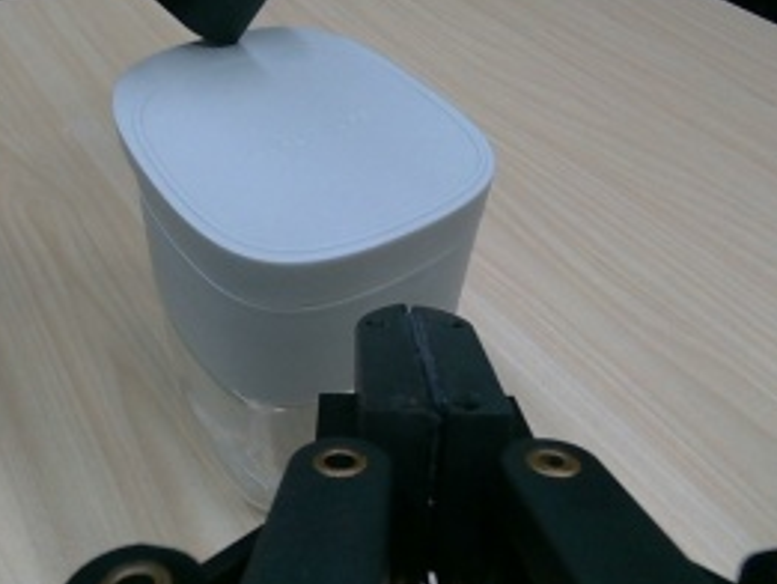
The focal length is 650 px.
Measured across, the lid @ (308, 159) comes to 7.6cm.
